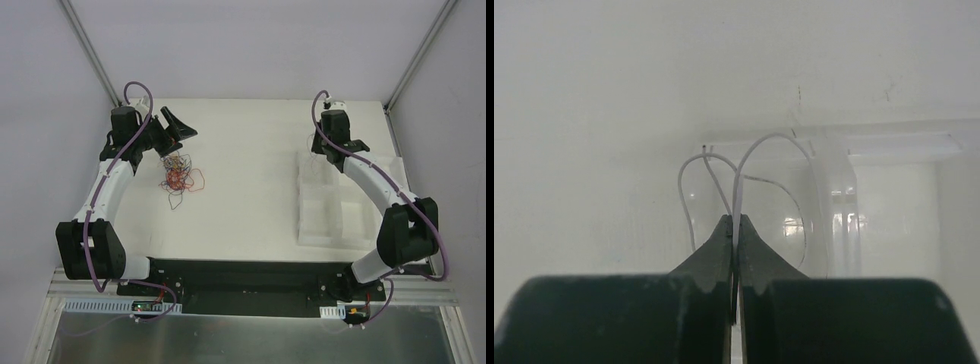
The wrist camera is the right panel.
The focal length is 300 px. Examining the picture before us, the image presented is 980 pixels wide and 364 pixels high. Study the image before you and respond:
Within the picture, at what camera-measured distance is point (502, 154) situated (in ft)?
1.075

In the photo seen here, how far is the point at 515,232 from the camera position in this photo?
32.2cm

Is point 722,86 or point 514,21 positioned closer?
point 722,86

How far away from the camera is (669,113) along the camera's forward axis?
316 millimetres

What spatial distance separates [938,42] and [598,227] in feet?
1.315

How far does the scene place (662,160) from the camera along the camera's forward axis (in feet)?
1.029

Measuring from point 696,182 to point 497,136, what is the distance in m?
0.233

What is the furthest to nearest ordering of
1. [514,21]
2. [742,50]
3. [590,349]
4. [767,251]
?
[514,21]
[742,50]
[767,251]
[590,349]

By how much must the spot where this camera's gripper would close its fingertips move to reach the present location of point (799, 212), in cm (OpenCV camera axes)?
(6.3, 0.9, 14.6)

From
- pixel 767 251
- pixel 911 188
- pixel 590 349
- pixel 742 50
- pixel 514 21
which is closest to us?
pixel 590 349

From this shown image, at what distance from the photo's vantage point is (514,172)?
1.068ft

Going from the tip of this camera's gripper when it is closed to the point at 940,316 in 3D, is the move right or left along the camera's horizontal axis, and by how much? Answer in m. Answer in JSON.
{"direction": "right", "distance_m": 0.023}

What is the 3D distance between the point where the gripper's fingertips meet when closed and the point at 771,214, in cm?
15.3

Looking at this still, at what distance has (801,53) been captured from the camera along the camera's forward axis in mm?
308

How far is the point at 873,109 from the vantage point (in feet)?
0.982

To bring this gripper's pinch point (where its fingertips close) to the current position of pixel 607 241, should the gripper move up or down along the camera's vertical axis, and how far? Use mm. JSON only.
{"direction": "down", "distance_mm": 41}

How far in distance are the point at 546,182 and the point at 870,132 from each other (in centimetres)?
34.7

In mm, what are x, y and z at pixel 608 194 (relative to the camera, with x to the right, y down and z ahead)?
(-139, 9, 316)

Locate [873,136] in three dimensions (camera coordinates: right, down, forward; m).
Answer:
(0.134, -0.050, 0.292)

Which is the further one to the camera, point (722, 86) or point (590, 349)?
point (722, 86)

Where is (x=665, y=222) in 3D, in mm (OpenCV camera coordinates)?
(-76, 38, 310)

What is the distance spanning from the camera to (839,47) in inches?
12.02

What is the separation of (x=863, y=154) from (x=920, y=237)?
0.098 metres

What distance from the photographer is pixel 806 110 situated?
0.999 feet

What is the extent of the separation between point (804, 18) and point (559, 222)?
0.341 meters

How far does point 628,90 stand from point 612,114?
0.105 ft

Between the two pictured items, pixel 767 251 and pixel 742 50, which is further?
pixel 742 50
